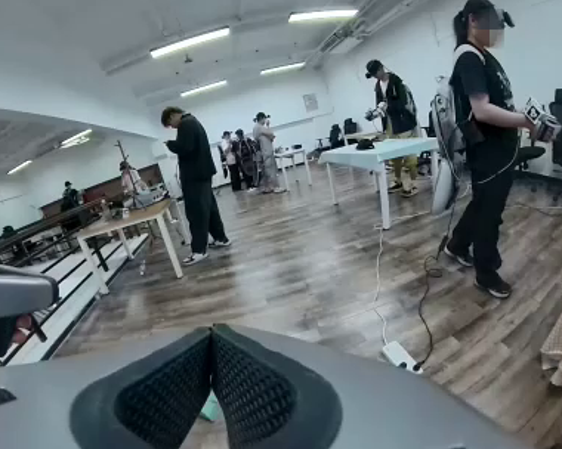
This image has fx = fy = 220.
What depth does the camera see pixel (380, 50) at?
Approximately 439.7 cm.
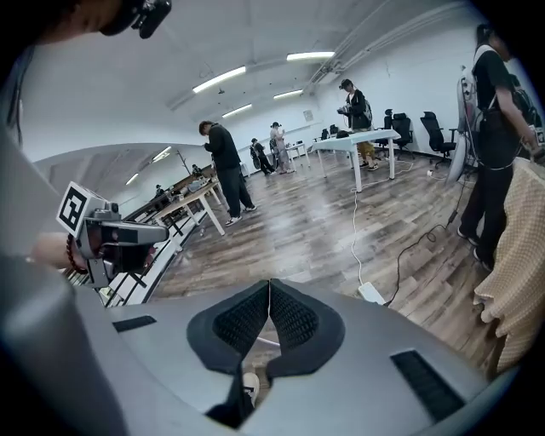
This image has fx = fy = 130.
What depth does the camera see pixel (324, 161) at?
Approximately 406.2 cm.
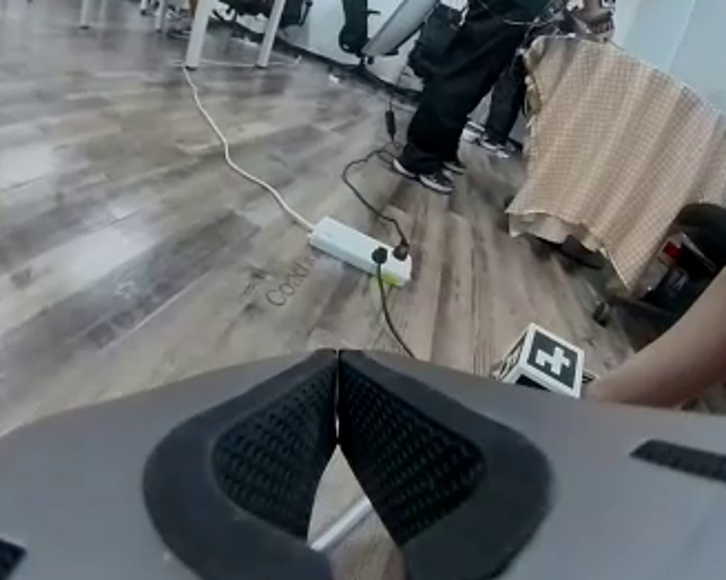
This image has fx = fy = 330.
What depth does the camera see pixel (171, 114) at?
Approximately 89.4 cm.
